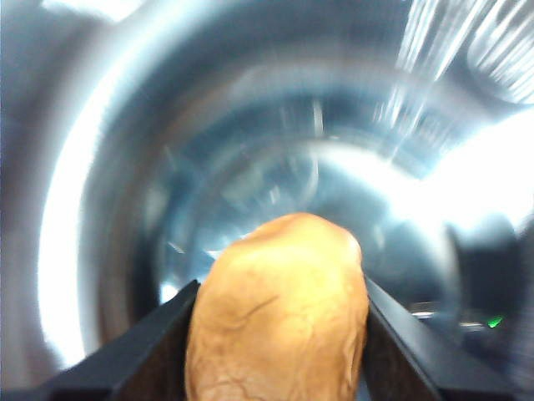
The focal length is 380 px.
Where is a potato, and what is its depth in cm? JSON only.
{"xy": [277, 329], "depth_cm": 8.1}
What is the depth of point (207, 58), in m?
0.150
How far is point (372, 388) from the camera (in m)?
0.100
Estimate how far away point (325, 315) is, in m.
0.086
